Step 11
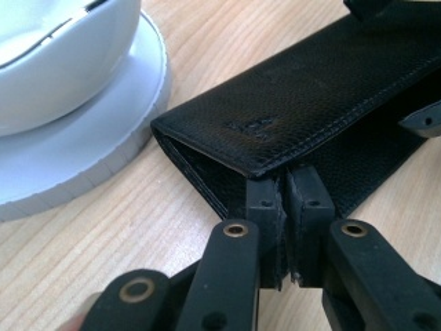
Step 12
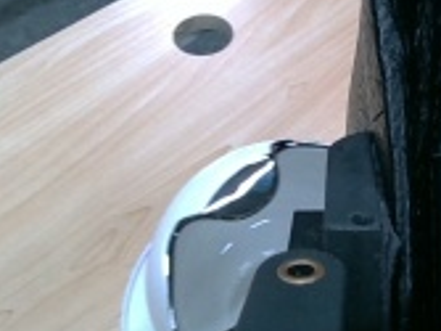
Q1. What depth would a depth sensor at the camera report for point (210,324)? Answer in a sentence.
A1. That's 10 inches.

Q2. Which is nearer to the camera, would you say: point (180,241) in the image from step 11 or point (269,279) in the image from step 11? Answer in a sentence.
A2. Point (269,279) in the image from step 11 is in front.

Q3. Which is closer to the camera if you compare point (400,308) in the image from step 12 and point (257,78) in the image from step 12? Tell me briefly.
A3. Point (400,308) in the image from step 12.

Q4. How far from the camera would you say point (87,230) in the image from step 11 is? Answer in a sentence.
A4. That's 6 inches.

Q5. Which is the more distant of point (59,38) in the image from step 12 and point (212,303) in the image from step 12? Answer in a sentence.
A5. My answer is point (59,38) in the image from step 12.

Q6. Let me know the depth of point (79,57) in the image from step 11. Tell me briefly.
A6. About 4 inches.

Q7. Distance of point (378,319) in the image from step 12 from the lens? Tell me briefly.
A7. About 3 inches.

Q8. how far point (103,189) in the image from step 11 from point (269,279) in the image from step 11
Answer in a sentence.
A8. The distance is about 4 inches.

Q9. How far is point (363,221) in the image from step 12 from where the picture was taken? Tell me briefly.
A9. Looks like 3 inches.

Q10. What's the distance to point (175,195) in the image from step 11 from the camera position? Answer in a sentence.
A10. It's about 6 inches away.

